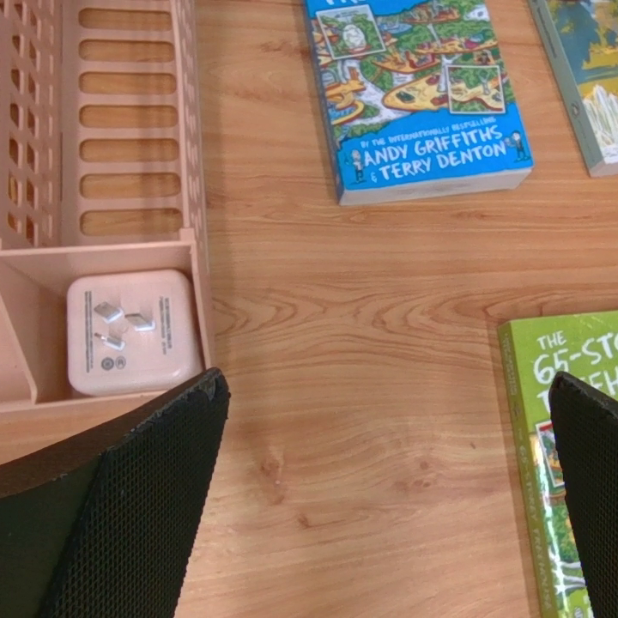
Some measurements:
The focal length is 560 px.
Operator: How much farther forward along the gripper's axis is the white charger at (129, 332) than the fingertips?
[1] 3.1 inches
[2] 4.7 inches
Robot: 1
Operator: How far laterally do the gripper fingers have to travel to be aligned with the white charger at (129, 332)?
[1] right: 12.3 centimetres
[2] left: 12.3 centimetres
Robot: 2
